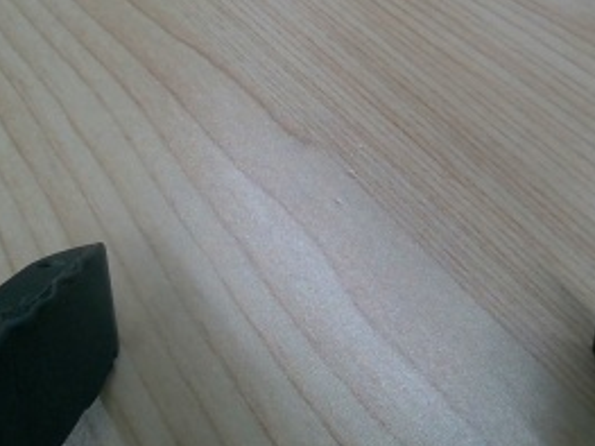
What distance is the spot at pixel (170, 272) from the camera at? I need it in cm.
Approximately 10.3 centimeters.

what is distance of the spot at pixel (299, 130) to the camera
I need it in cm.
Approximately 11.9 centimeters.

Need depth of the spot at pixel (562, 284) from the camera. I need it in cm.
Approximately 9.9 centimeters.

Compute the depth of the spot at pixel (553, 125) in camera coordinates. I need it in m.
Approximately 0.118 meters.

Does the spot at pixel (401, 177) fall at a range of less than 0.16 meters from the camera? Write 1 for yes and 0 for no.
1

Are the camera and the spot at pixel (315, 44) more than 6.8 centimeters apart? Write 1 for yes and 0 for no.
1

